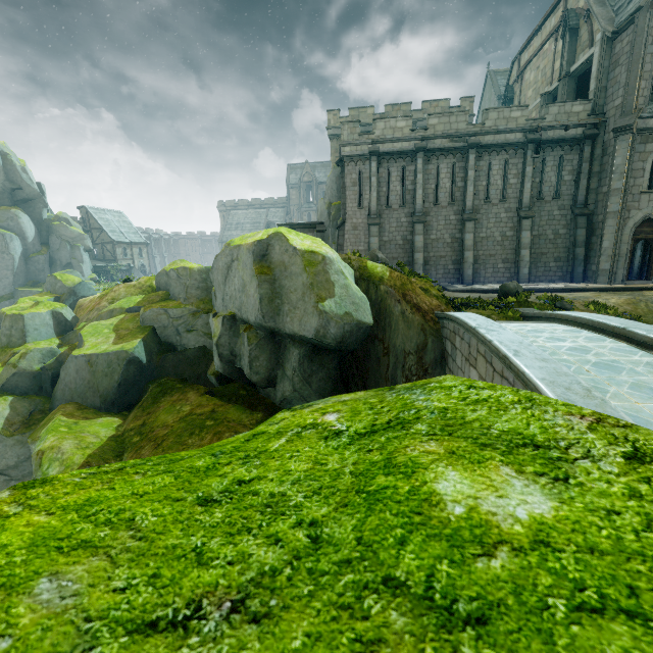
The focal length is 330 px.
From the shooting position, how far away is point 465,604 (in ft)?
1.96

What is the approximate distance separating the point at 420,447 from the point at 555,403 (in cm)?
55

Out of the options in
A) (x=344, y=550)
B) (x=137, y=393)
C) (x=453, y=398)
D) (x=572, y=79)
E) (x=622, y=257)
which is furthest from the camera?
(x=572, y=79)

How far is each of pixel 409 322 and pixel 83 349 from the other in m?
15.2

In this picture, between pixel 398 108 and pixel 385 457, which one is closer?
pixel 385 457

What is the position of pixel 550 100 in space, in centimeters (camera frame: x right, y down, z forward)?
(1688, -1703, 2461)

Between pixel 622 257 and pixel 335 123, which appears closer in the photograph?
pixel 622 257

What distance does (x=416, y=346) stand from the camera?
12.0 m

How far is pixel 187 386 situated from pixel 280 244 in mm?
7419

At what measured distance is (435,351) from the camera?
11.7m

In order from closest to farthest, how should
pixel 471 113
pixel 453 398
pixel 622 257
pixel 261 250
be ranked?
pixel 453 398 < pixel 261 250 < pixel 622 257 < pixel 471 113

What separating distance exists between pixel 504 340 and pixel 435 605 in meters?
6.90

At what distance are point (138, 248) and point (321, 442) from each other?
7130cm

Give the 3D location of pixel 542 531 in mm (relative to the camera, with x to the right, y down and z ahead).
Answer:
(463, 439, 701)

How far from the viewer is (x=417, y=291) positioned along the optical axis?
13000mm

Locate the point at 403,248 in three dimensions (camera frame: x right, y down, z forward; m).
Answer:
(5.35, -5.42, 22.69)

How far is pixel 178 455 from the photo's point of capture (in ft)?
4.45

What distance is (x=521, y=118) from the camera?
20047 millimetres

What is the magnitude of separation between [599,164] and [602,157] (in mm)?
387

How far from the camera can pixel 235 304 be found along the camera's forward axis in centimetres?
1242

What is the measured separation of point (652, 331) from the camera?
22.5ft

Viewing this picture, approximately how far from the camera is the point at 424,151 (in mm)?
21047

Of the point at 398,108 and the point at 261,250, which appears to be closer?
the point at 261,250
